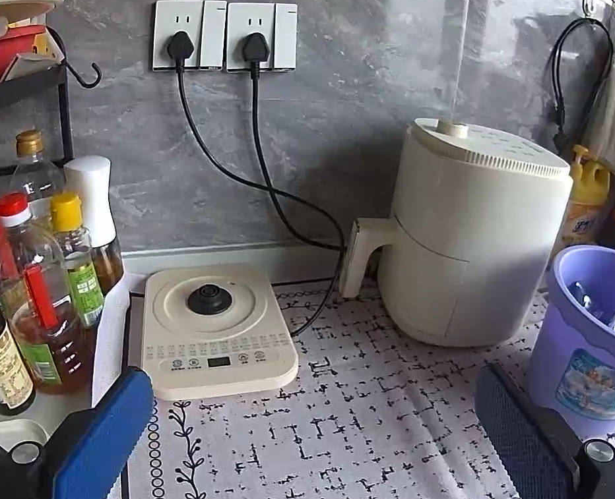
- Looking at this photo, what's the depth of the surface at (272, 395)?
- 415 millimetres.
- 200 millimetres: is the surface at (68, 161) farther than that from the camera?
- Yes.
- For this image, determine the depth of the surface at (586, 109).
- 638 millimetres.
